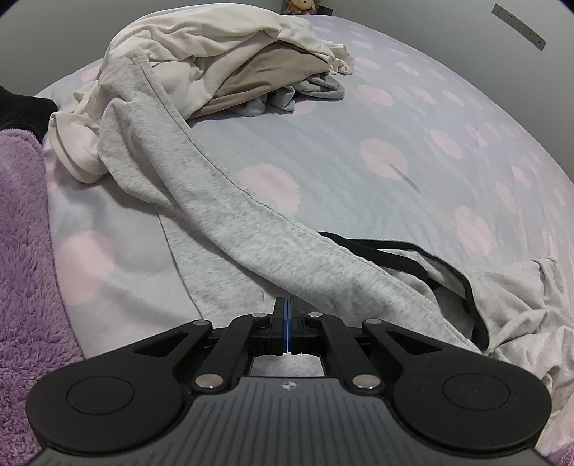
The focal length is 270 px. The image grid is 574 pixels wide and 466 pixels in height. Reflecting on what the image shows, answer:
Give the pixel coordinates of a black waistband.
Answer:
[394,258]

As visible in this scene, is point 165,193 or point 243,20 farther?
point 243,20

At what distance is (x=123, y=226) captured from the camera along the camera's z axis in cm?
19.2

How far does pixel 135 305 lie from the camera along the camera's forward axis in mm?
164

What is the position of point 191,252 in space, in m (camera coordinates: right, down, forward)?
(-0.075, 0.009, 0.194)

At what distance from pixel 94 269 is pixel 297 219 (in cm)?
17.7

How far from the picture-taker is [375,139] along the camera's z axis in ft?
1.07

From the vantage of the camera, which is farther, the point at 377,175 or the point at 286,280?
the point at 377,175

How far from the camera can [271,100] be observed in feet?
1.03

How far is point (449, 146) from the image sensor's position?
38.1 cm

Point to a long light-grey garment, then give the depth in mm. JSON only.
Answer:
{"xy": [222, 201], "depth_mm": 207}

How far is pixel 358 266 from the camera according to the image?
173 millimetres

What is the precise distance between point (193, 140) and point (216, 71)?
119mm

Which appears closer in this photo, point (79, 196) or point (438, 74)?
point (79, 196)

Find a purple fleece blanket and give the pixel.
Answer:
[22,251]

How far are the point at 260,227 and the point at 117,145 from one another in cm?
15.0

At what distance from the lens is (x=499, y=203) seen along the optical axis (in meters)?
0.34

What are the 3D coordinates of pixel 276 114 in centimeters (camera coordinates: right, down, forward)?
(-1.8, -15.8, 31.0)

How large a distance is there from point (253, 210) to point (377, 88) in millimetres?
391

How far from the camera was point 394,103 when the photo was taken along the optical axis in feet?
1.34
